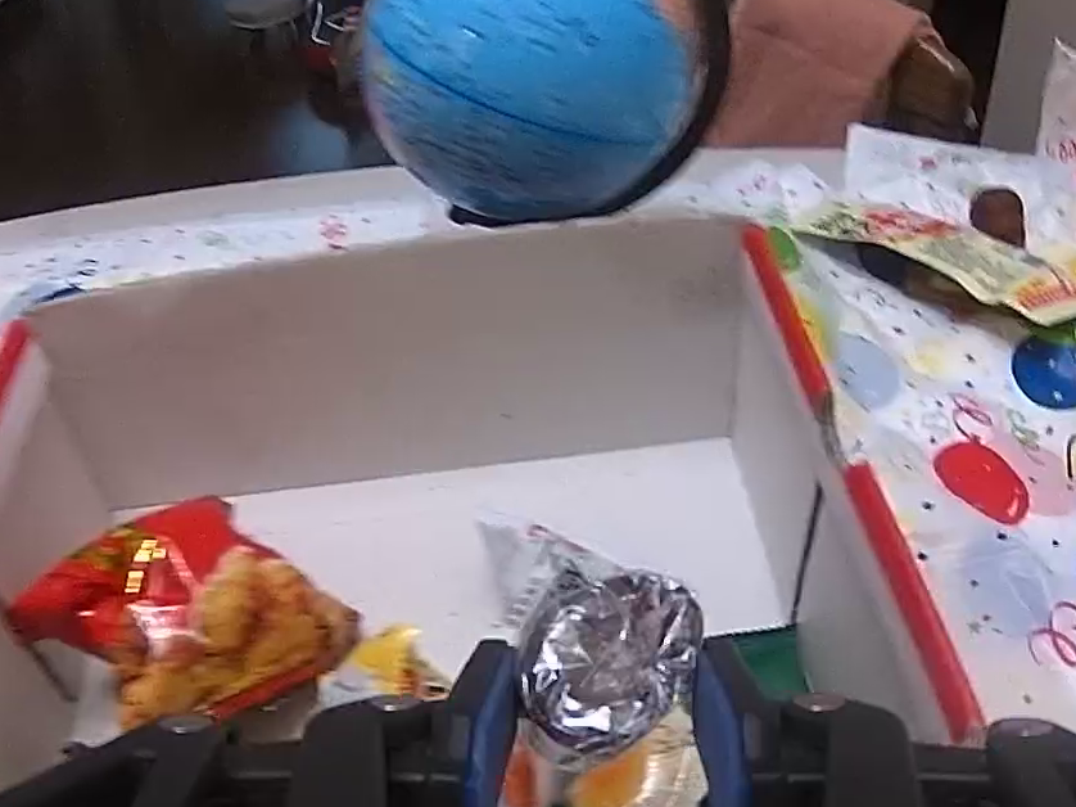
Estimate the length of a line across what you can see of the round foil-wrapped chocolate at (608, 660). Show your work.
Actual size ~ 2.8 cm
Endpoints: (602, 757), (614, 575)
Size in pixels = sqrt((614 - 602)**2 + (757 - 575)**2) = 182 px
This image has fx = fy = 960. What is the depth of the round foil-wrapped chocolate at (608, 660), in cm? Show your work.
Depth = focal length * actual size / size in pixels = 960 * 2.8 / 182 = 14.8 cm
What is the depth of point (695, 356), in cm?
37.9
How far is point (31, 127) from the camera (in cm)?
241.7
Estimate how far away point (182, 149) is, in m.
2.230
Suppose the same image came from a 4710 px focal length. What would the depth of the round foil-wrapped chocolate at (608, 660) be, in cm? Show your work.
Depth = focal length * actual size / size in pixels = 4710 * 2.8 / 182 = 72.5 cm
